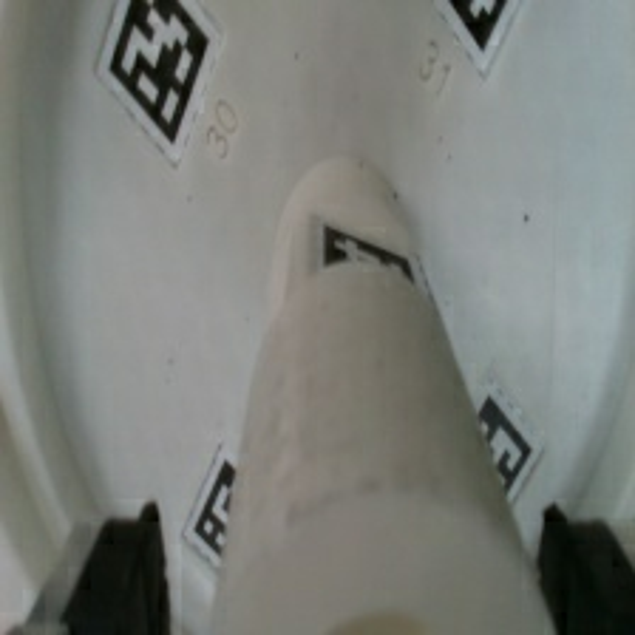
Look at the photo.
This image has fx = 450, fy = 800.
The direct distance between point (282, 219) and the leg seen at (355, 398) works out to 8.1 cm.
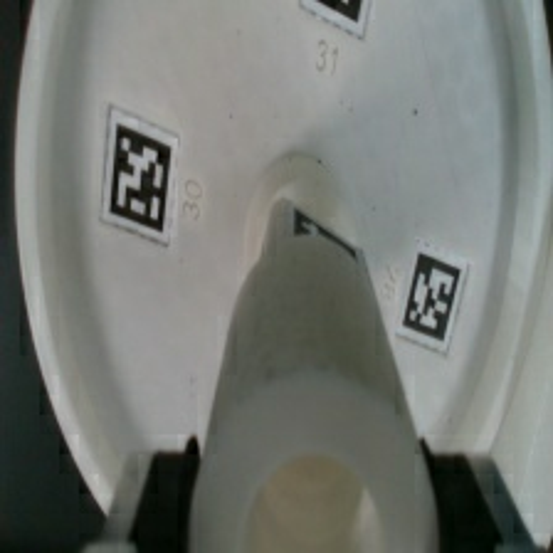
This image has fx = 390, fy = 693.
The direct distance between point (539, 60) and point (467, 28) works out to 2.7 cm.
